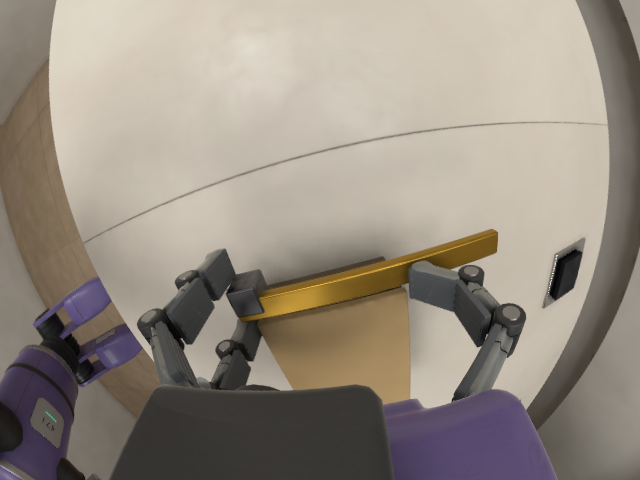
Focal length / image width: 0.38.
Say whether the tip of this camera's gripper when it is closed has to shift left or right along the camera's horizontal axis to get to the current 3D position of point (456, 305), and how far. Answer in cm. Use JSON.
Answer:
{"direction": "right", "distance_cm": 6.2}

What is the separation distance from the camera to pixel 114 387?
5.317 feet

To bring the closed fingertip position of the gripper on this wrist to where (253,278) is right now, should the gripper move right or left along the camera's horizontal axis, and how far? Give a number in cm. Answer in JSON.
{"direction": "left", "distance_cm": 4.8}

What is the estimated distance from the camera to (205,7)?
0.125 m

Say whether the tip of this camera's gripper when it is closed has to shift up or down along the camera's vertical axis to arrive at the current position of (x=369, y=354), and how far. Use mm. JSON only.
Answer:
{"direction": "down", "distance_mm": 64}

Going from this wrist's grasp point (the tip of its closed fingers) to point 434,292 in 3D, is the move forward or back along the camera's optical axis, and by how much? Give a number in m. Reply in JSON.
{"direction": "back", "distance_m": 0.032}

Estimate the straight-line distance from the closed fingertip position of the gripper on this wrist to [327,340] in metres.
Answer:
0.051

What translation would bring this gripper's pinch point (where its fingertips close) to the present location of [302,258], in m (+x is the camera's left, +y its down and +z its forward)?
(0.022, -0.012, 0.060)

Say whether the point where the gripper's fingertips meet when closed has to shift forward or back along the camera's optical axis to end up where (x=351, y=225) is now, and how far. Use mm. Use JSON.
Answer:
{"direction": "forward", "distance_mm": 52}

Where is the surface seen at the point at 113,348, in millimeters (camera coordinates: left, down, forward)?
(654, 344, 521)

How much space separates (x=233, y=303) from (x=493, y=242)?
6.76 inches

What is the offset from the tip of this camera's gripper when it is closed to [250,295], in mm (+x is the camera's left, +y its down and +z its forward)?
(48, 4, -16)

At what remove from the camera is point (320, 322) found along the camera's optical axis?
0.540 feet

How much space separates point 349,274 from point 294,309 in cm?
3.9

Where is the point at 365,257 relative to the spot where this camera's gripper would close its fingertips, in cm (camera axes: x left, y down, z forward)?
(-3.3, -1.2, 6.3)

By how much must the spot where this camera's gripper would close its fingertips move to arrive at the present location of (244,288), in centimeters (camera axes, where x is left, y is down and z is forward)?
(5.1, 0.0, -1.6)

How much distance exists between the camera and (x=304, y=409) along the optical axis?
0.066 feet

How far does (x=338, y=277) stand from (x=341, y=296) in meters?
0.012

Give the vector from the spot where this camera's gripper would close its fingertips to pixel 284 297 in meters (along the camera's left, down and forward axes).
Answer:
(0.028, 0.006, -0.013)

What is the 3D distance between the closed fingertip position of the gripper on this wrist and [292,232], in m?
0.068
